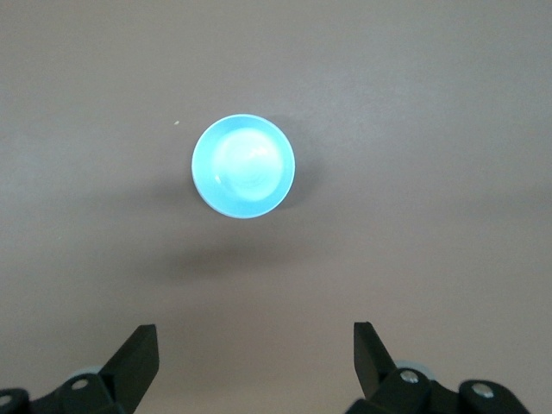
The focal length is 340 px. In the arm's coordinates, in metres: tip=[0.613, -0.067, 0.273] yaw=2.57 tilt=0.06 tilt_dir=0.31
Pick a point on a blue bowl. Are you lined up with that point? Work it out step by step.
Blue bowl: at (242, 159)
Spot straight below the gripper: (275, 219)
Gap right in the image: about -0.040 m
Gap up in the image: about 0.079 m
Image right, in the arm's axes = (cos(yaw), sin(yaw)) = (cos(2.57), sin(2.57)) = (-0.841, 0.541)
Image up, in the arm's axes = (-sin(yaw), cos(yaw)) = (-0.541, -0.841)
Move = gap right * image right + gap up * image up = -0.040 * (-0.841, 0.541) + 0.079 * (-0.541, -0.841) = (-0.009, -0.088) m
Target = tip + move = (0.613, -0.067) + (-0.009, -0.088) = (0.604, -0.155) m
Length of the move = sqrt((-0.009)^2 + (-0.088)^2) = 0.088 m
Lined up (within 0.02 m)? 0.088 >= 0.02, so no
